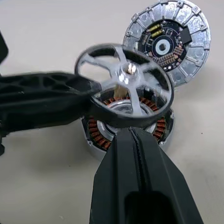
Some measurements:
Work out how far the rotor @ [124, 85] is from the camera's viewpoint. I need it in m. Approximately 0.140 m.
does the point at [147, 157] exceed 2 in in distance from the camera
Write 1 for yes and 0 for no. 1
